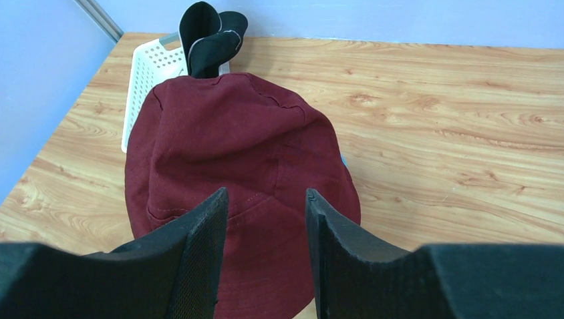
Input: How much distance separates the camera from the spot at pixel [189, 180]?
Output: 17.1 cm
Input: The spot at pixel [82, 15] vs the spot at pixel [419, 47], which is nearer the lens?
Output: the spot at pixel [419, 47]
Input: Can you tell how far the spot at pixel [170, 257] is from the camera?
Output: 7.0 cm
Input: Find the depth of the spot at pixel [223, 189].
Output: 14.0 cm
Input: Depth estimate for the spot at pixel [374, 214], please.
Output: 44.6 cm
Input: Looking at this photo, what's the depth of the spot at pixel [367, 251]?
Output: 7.0 cm
